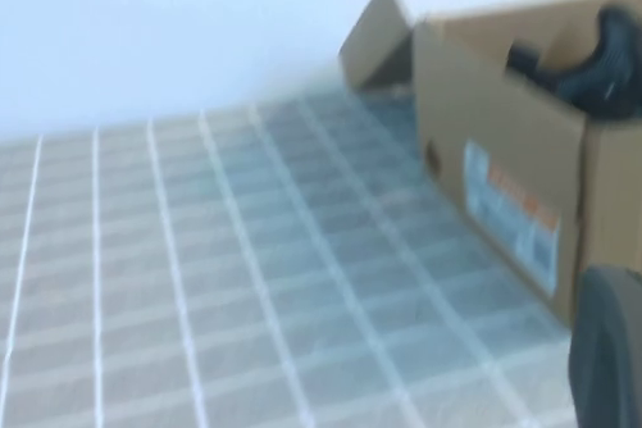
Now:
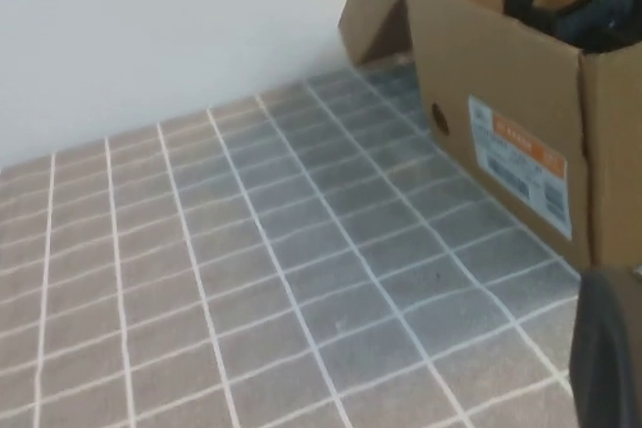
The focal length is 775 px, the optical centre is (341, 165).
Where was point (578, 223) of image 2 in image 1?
[564, 277]
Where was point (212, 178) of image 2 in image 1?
[198, 183]
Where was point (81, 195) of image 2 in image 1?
[64, 182]
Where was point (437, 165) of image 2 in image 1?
[426, 200]
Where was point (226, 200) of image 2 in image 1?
[211, 207]
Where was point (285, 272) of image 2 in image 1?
[265, 287]
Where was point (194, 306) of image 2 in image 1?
[171, 309]
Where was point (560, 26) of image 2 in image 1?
[560, 86]
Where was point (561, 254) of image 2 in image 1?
[544, 302]
